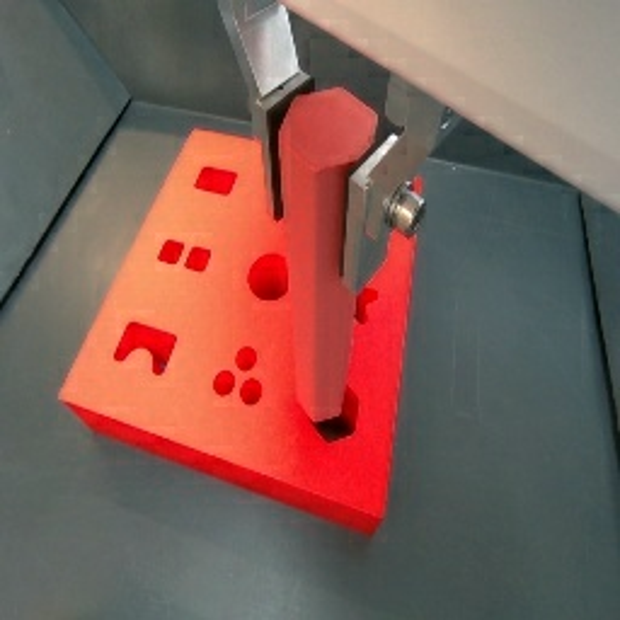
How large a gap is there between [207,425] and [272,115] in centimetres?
17.1

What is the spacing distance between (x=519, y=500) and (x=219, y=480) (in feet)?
0.728

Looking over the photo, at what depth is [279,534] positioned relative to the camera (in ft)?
0.878

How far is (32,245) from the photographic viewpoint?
0.376m

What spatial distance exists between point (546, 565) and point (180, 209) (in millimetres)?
347

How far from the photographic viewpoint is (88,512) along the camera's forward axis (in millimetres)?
275

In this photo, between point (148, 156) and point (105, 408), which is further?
point (148, 156)

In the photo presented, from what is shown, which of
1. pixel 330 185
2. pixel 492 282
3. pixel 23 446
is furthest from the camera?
pixel 492 282

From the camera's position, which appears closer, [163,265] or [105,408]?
[105,408]

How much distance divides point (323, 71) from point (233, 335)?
0.240m

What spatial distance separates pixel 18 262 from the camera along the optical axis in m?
0.365

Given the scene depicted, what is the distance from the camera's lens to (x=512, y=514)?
0.887 ft

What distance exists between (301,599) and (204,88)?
41.2 centimetres

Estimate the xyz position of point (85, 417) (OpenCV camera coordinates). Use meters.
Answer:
(-0.160, 0.060, 0.276)

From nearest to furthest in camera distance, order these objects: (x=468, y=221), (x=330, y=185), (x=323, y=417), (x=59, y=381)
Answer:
(x=330, y=185)
(x=323, y=417)
(x=59, y=381)
(x=468, y=221)

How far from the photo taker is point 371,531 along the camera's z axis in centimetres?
25.5

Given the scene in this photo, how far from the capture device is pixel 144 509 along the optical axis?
0.905 ft

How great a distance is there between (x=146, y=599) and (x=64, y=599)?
0.183 feet

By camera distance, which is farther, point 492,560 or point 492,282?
point 492,282

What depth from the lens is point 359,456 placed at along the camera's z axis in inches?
9.52

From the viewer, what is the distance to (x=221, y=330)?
282 millimetres

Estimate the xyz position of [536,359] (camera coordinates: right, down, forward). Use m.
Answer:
(0.200, 0.032, 0.321)

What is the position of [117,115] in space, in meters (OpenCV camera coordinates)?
(-0.229, -0.180, 0.462)
